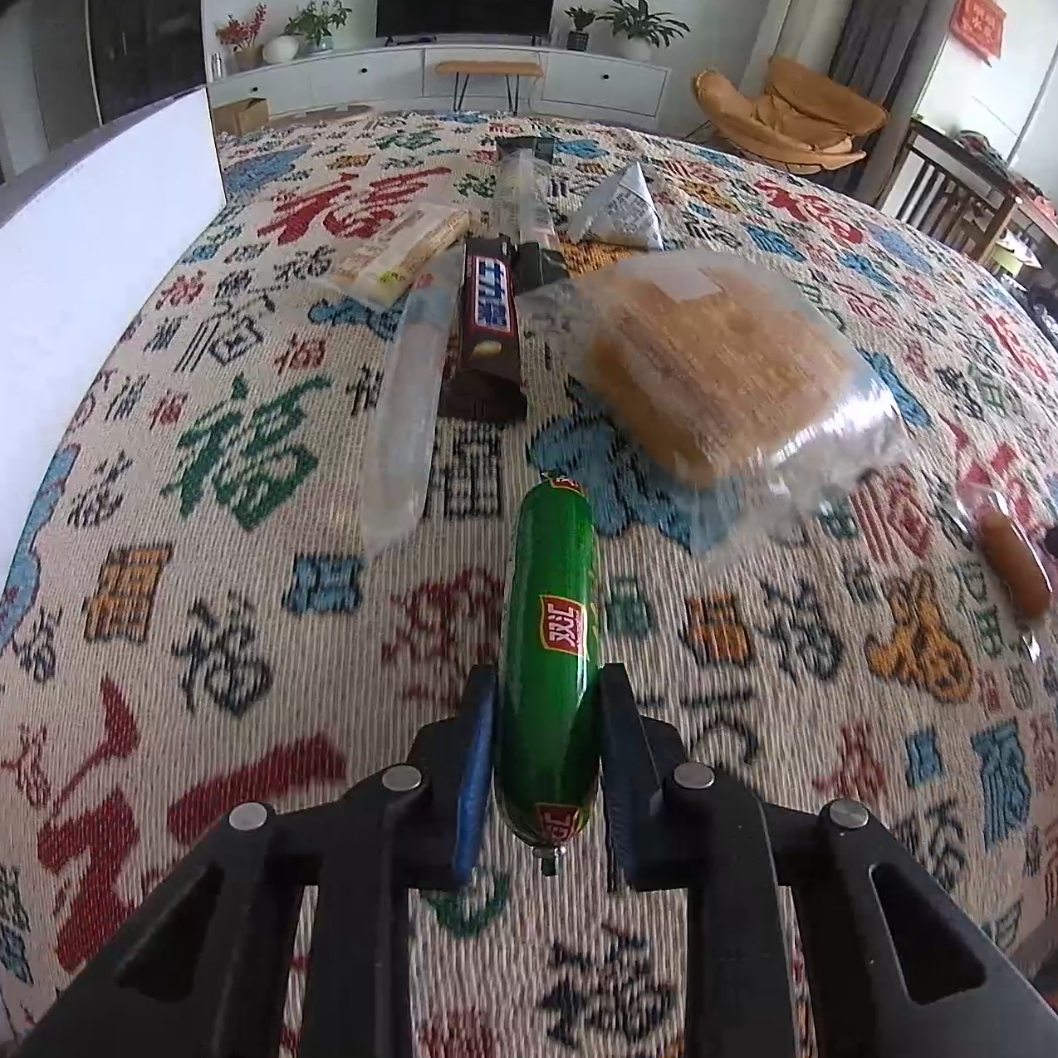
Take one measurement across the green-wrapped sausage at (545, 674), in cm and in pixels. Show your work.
Physical span ≈ 2.0 cm
Opposite edges: (501, 672), (596, 678)
Apparent span = √((596 - 501)² + (678 - 672)²) = 95 px
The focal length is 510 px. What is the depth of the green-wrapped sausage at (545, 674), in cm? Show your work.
Distance from the camera = focal length · physical span / apparent span = 510 · 2.0 / 95 = 10.7 cm
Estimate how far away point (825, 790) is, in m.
0.12
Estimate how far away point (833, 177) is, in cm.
162.5
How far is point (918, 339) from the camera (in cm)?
26.0
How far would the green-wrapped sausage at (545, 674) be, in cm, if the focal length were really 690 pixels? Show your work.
Distance from the camera = focal length · physical span / apparent span = 690 · 2.0 / 95 = 14.5 cm
